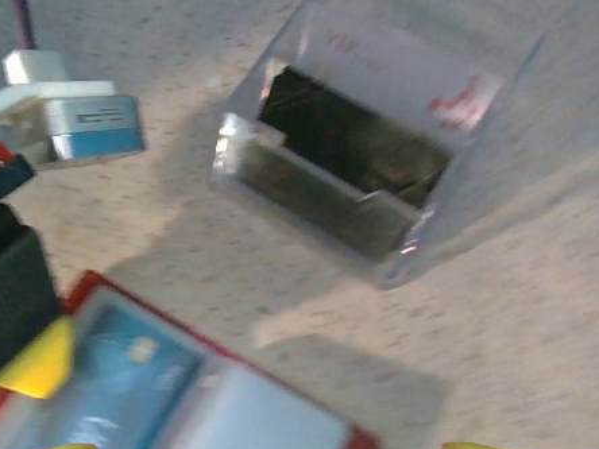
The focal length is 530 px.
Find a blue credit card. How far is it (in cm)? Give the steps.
Pixel: (134, 371)
Edge pixels: (66, 384), (155, 437)
Size in pixels = √((155 − 66)² + (437 − 384)²) = 104 px
True size ≈ 4.6 cm
Distance from the camera = focal length × true size ÷ size in pixels = 530 × 4.6 ÷ 104 = 23.4 cm
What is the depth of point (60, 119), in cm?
19.2
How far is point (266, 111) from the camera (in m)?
0.243
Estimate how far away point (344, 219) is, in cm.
24.4
